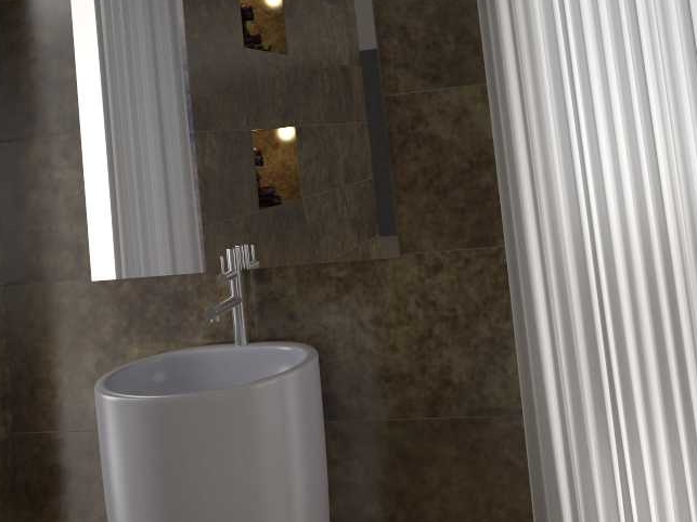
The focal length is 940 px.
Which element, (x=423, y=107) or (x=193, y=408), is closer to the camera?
(x=193, y=408)

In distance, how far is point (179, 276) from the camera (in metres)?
2.31

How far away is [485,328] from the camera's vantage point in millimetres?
2127

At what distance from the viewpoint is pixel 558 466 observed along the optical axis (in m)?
2.12

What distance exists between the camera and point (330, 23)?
2.11 m

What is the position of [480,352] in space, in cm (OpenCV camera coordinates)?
(29, 19, 214)

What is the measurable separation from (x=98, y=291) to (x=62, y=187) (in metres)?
0.27

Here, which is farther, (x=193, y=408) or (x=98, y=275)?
(x=98, y=275)

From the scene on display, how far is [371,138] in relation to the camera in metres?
2.12

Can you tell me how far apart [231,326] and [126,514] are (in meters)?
0.50

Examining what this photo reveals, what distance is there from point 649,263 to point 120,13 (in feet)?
4.44

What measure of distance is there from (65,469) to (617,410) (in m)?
1.31

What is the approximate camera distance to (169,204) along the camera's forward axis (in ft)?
7.47

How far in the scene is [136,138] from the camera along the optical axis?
7.47 feet

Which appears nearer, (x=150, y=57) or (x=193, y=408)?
(x=193, y=408)

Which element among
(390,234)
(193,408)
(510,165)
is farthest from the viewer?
(390,234)

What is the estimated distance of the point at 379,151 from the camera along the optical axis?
2120 mm

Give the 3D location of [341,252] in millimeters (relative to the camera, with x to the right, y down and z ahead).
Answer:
(-14, -21, 2180)

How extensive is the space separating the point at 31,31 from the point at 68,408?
927 millimetres

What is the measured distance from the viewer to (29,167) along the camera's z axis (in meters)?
2.37

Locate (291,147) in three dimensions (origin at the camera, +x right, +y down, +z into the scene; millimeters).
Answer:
(-134, -259, 2176)

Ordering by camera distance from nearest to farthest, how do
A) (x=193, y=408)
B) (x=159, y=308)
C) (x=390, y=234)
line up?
(x=193, y=408) < (x=390, y=234) < (x=159, y=308)

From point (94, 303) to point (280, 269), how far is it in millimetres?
484
